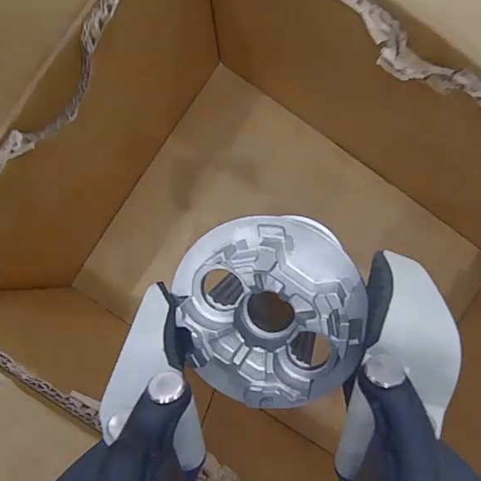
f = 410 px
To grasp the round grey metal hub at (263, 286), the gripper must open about 1.9 inches.
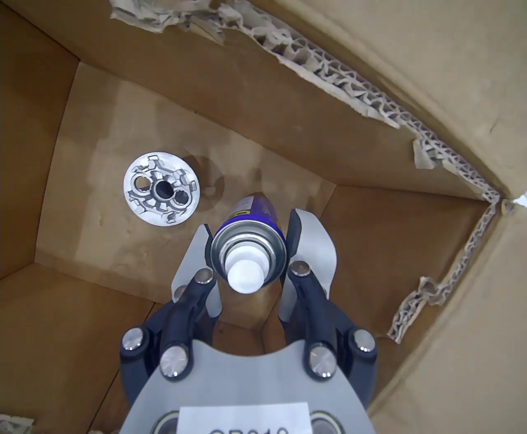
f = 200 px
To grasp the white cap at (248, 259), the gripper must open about 0.8 inches.
